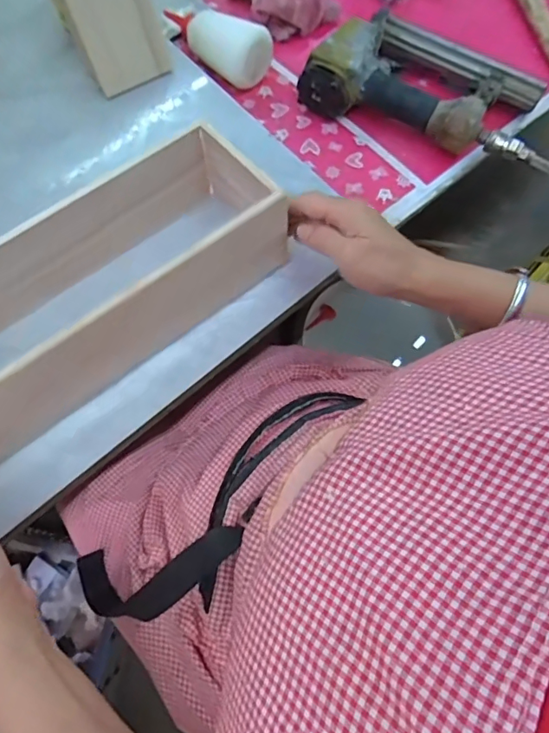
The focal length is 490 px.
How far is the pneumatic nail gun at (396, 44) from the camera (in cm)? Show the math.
Edges: (341, 25), (527, 111)
Real size ≈ 22.9 cm
Size in the image = √((527 - 341)² + (111 - 25)²) = 205 px
Distance = focal length · real size / size in the image = 490 · 22.9 / 205 = 54.7 cm
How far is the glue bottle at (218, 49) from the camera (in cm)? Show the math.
Edges: (167, 10), (260, 82)
Real size ≈ 13.7 cm
Size in the image = √((260 - 167)² + (82 - 10)²) = 118 px
Distance = focal length · real size / size in the image = 490 · 13.7 / 118 = 56.9 cm
